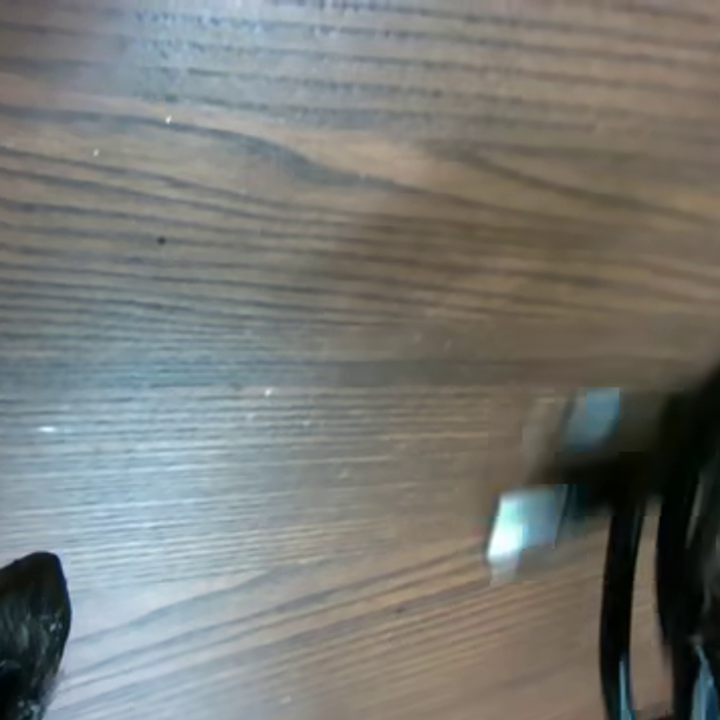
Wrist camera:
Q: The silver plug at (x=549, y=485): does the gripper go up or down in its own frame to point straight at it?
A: down
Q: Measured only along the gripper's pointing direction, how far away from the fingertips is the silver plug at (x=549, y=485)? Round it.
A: approx. 0.17 m
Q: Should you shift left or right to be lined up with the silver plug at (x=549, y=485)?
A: right
